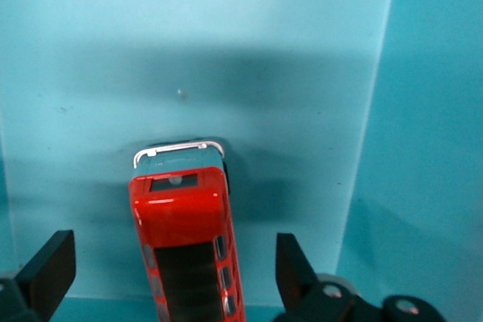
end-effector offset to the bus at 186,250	right: 0.4 cm; down: 0.3 cm; back: 0.2 cm
